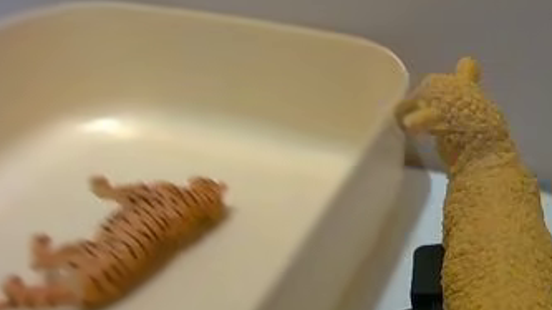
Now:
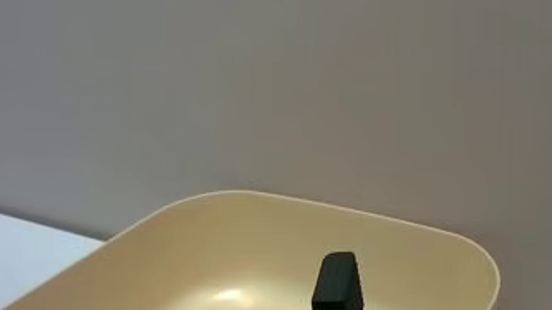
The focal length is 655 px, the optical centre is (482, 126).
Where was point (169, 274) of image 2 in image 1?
[22, 101]
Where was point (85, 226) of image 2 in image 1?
out of view
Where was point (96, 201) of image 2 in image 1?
out of view
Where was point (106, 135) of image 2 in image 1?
out of view
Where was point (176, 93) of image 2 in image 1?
out of view
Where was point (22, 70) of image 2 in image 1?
out of view
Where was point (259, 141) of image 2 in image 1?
out of view
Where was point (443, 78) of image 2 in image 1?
out of view
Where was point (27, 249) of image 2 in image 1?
out of view
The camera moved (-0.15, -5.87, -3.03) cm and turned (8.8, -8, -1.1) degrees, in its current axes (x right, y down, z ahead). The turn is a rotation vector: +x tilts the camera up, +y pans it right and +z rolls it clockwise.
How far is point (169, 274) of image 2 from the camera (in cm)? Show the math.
Same point in image 1: (22, 101)
Lens distortion: too large to triangulate
Depth ≈ 43.7 cm
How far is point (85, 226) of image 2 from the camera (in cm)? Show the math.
Same point in image 1: out of view, so can't triangulate
Depth ≈ 54.2 cm
